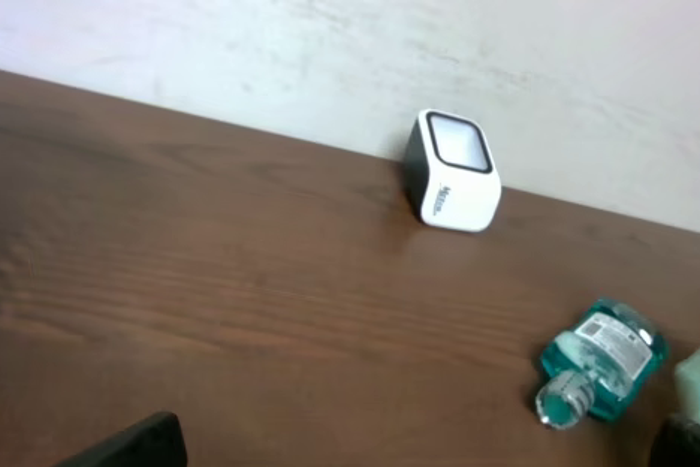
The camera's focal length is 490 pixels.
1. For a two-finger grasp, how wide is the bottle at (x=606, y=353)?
0.070 m
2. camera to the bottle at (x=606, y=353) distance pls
0.367 m
